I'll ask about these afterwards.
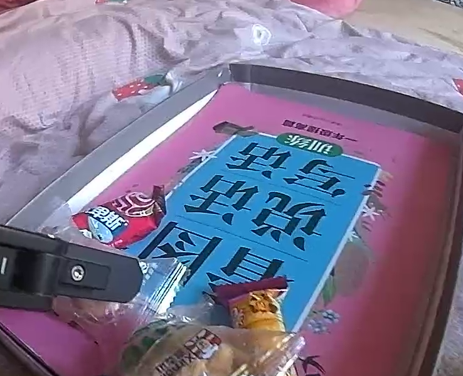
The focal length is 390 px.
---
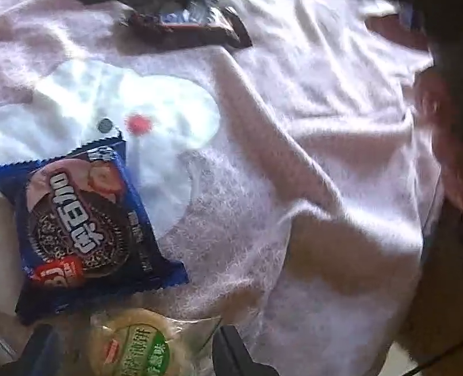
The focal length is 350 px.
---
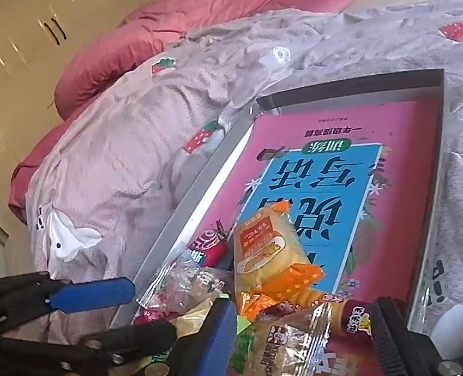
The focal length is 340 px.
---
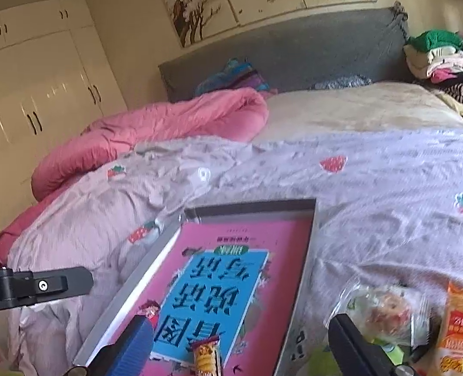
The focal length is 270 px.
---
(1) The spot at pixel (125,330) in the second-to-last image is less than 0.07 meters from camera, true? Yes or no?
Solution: no
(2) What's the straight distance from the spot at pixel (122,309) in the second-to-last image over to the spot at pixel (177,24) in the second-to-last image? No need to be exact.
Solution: The distance of the spot at pixel (122,309) in the second-to-last image from the spot at pixel (177,24) in the second-to-last image is about 0.85 meters.
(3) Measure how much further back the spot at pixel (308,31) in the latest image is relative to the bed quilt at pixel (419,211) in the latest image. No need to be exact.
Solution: Behind the bed quilt at pixel (419,211) in the latest image, at a greater camera distance, sits the spot at pixel (308,31) in the latest image, by 1.46 meters.
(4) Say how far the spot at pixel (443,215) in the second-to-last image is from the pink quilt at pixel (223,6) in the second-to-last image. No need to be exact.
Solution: Measured point to point, the spot at pixel (443,215) in the second-to-last image and the pink quilt at pixel (223,6) in the second-to-last image are 0.94 meters apart.
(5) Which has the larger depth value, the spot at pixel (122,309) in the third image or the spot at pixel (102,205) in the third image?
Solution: Depth comparison of the spot at pixel (122,309) in the third image and the spot at pixel (102,205) in the third image: the farther is the spot at pixel (102,205) in the third image.
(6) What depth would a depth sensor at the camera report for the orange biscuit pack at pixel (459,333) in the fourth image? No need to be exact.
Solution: The orange biscuit pack at pixel (459,333) in the fourth image lies at roughly 0.12 meters from the camera.
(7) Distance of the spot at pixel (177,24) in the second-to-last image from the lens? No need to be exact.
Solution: Relative to the camera, the spot at pixel (177,24) in the second-to-last image sits at a depth of 0.89 meters.
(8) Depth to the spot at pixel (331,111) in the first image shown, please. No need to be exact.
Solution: The z-distance from the camera to the spot at pixel (331,111) in the first image shown is 0.32 meters.
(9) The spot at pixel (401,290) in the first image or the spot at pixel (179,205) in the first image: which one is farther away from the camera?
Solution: Between the spot at pixel (401,290) in the first image and the spot at pixel (179,205) in the first image, the one lying at greater depth is the spot at pixel (179,205) in the first image.
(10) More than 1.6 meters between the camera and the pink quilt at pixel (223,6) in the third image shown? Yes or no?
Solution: no
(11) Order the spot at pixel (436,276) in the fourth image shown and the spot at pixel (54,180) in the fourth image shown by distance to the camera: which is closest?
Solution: Comparing how far the spot at pixel (436,276) in the fourth image shown and the spot at pixel (54,180) in the fourth image shown are from the camera, the nearer is the spot at pixel (436,276) in the fourth image shown.
